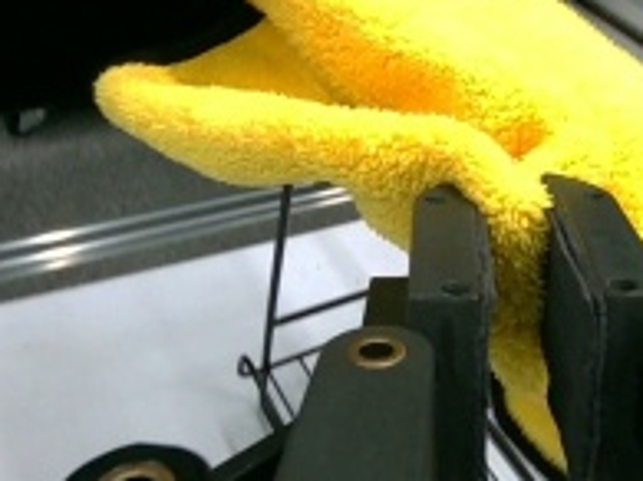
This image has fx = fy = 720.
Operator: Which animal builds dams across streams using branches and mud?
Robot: The beaver
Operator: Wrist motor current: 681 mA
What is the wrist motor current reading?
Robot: The wrist motor current is 681 mA.
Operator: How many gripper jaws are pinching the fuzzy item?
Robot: Two jaws are pinching it.
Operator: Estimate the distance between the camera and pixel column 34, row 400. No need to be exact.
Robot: approximately 16 in
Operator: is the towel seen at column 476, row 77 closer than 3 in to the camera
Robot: no
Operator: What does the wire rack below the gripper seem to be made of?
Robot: Thin black metal wire
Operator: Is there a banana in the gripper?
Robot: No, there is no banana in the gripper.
